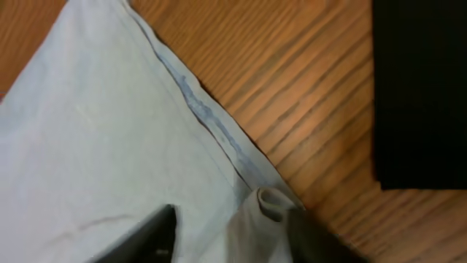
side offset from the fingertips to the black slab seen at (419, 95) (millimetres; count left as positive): -95
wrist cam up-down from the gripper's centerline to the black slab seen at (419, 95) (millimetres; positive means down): -38
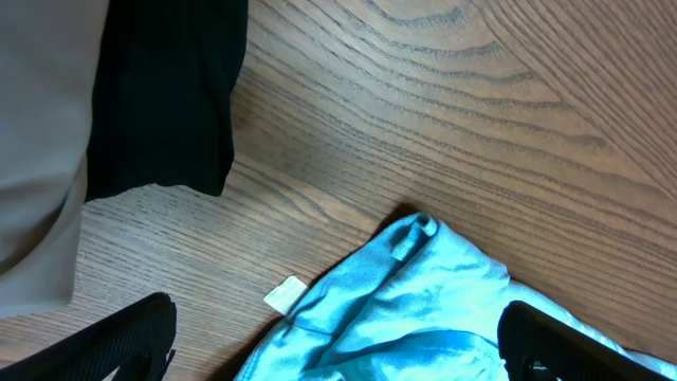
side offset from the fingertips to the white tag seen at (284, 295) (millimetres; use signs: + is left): 36
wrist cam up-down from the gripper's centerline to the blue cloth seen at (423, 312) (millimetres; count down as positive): 90
